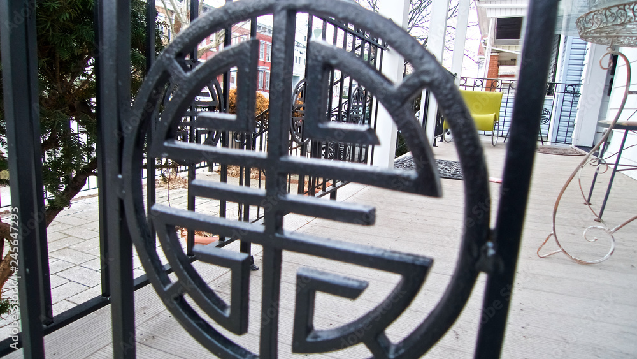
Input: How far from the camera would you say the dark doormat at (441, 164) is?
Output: 4.27 metres
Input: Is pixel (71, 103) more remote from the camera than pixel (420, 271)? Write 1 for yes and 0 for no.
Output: 1
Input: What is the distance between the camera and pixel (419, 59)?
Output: 1.29 metres
